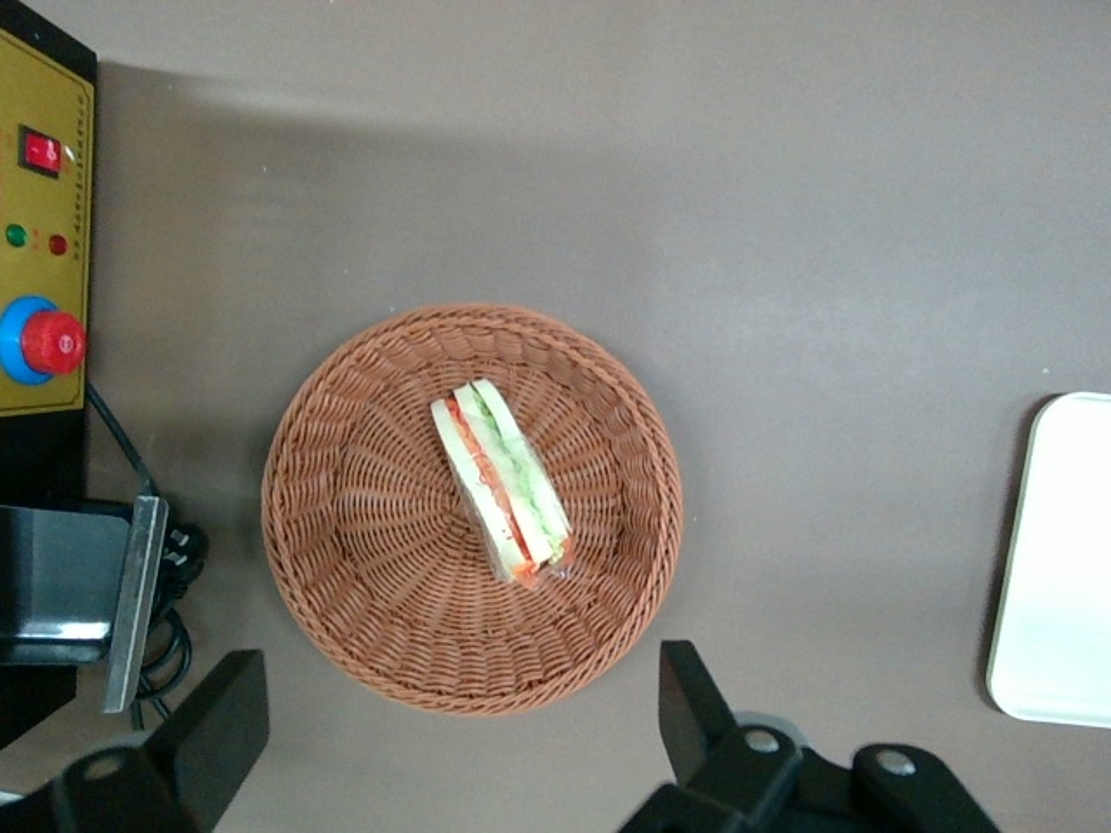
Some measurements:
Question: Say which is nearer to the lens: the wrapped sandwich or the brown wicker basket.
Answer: wrapped sandwich

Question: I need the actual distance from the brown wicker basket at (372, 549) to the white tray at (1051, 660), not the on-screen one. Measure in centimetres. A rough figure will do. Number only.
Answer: 55

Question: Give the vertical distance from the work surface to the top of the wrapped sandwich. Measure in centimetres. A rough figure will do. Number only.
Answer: 12

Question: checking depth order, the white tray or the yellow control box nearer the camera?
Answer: yellow control box

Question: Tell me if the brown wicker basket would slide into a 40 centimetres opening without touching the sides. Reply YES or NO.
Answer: YES

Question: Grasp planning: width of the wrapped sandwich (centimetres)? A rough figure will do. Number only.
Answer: 5

